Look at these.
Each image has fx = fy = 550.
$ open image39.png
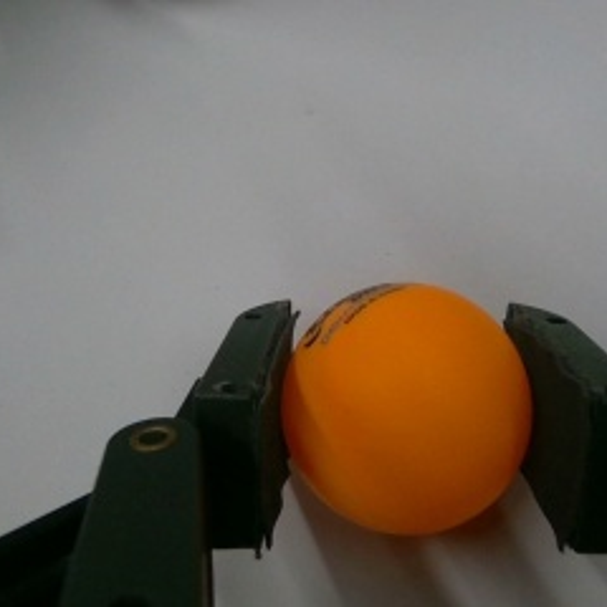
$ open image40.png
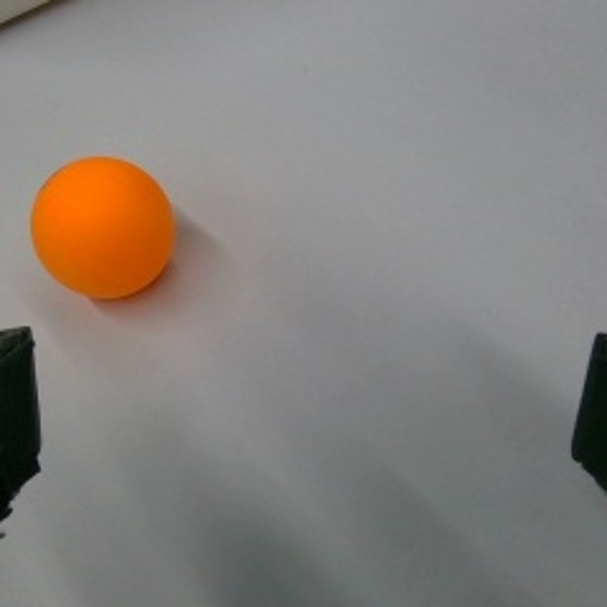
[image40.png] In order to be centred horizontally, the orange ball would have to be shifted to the right.
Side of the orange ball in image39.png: right.
